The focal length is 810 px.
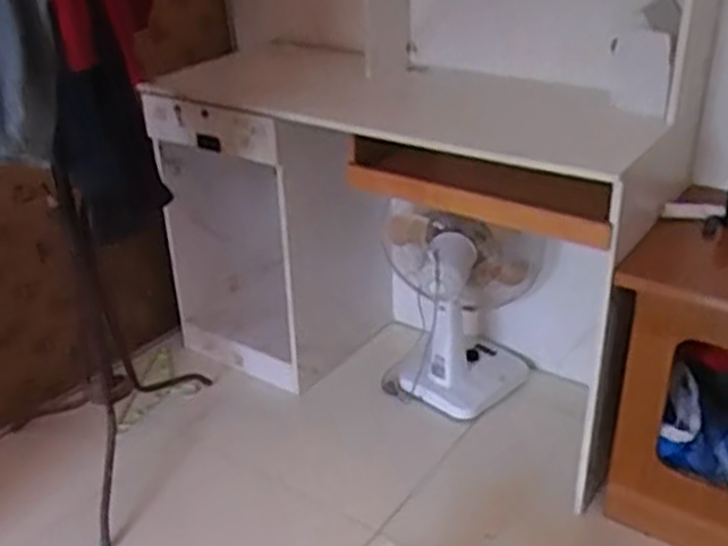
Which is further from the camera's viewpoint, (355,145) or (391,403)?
(391,403)

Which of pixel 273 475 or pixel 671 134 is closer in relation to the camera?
pixel 671 134

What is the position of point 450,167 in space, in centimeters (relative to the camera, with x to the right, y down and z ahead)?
(15.4, -18.9, 145.2)

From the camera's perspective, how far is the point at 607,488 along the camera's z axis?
65.25 inches

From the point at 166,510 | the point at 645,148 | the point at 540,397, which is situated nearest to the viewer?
the point at 645,148

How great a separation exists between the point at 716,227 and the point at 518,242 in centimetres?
41.2

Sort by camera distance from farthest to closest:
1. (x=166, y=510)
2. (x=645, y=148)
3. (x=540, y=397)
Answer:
(x=540, y=397) → (x=166, y=510) → (x=645, y=148)

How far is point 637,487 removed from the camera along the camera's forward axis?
1.627 metres

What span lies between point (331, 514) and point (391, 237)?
2.240ft

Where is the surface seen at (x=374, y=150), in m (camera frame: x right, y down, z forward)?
(0.021, -0.241, 1.591)

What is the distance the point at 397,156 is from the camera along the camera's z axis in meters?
1.508

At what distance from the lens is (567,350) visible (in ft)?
6.724

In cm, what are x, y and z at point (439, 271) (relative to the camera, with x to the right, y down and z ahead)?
(17.1, -0.4, 185.7)

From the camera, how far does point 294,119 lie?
171.9cm

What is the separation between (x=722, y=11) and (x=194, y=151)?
117.2cm

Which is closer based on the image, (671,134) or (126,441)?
(671,134)

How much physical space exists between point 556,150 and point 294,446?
0.897 m

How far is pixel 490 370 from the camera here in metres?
2.042

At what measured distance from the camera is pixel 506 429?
183.3 cm

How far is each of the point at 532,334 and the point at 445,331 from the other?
25.2cm

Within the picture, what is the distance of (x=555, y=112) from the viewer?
164.5 cm

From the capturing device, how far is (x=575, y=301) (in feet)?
6.405

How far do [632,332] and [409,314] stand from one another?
29.76 inches
